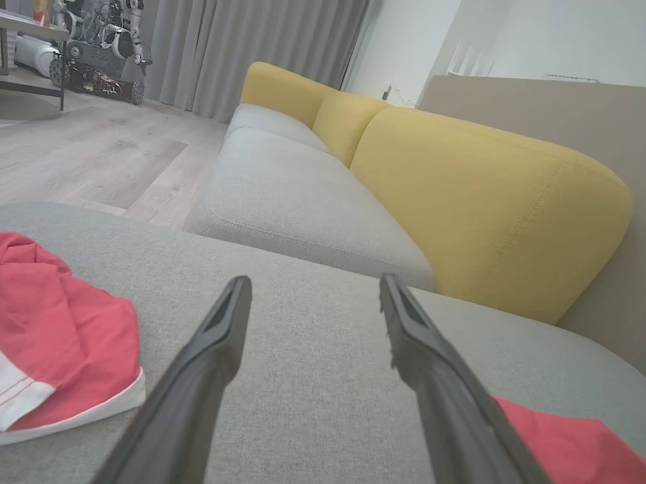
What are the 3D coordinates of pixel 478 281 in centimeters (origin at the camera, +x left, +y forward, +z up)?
(-34.2, 72.8, -8.7)

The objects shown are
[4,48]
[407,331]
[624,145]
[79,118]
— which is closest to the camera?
[407,331]

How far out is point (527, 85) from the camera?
1.147 m

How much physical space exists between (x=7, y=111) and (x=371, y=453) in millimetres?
2289

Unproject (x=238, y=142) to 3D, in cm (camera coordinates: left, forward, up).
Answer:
(29.9, 117.3, 35.4)

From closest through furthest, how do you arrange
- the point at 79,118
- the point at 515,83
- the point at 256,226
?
the point at 256,226 < the point at 515,83 < the point at 79,118

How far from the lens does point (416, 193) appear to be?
1021 mm

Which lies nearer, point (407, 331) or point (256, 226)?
point (407, 331)

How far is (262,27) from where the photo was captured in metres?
3.175

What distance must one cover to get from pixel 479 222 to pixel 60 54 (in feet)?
10.120

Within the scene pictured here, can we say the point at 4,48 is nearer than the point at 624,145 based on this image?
No

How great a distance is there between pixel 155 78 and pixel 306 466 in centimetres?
379.9

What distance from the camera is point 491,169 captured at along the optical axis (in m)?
0.759

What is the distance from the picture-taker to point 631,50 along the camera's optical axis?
108.5 cm

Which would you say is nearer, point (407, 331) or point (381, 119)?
point (407, 331)

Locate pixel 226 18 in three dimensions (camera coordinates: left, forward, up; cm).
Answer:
(90.1, 308.4, 209.3)

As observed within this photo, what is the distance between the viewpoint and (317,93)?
2652 mm

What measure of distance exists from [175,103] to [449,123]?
10.180ft

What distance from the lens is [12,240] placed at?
250 millimetres

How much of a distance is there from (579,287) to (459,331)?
1.729ft

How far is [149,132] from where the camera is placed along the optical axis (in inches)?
85.31

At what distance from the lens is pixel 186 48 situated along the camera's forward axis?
3.119 metres

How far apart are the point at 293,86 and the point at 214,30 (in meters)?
1.186
